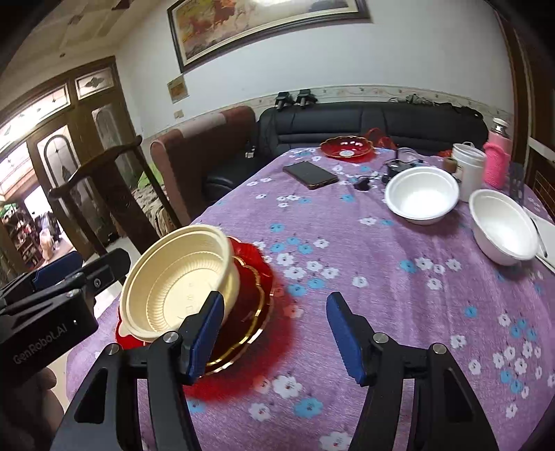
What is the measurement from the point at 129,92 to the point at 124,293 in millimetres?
3498

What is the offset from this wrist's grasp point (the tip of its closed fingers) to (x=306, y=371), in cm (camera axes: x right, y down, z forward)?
(2.9, 8.7, 4.1)

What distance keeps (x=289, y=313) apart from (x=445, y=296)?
19.1 cm

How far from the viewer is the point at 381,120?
3.595 feet

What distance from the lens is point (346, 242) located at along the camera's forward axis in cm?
29.5

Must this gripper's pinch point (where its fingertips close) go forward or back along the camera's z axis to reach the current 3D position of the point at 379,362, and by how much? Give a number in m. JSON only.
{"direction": "back", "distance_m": 0.068}

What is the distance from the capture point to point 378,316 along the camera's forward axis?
19.7 cm

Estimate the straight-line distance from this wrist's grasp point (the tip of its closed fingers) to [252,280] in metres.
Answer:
0.11

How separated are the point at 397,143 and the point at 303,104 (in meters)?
0.74

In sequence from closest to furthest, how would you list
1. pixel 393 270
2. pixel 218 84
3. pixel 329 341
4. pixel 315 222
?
pixel 329 341, pixel 393 270, pixel 315 222, pixel 218 84

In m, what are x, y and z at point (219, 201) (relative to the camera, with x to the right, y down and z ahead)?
(-0.123, -0.085, 0.466)

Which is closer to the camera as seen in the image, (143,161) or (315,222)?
(315,222)

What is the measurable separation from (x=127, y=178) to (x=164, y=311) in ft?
10.69

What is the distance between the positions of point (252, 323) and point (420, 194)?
34.3 centimetres

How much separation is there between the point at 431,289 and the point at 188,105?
258.8cm

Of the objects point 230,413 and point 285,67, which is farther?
point 285,67

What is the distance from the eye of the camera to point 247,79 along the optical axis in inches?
58.99

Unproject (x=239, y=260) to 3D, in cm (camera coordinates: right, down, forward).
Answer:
(-4.4, 2.7, 26.3)

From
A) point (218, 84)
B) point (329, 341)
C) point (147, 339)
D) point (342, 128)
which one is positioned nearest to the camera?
point (147, 339)

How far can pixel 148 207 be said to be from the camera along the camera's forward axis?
1.62 m

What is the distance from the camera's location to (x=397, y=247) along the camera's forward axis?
26.1cm

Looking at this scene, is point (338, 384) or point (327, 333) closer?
point (338, 384)

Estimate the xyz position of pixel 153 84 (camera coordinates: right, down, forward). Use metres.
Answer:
(-1.535, -1.968, 1.834)

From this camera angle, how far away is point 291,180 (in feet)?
1.63

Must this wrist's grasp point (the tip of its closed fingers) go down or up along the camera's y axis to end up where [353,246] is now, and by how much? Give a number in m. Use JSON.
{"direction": "up", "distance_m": 0.027}

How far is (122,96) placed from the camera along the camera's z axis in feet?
6.58

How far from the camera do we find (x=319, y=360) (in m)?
0.18
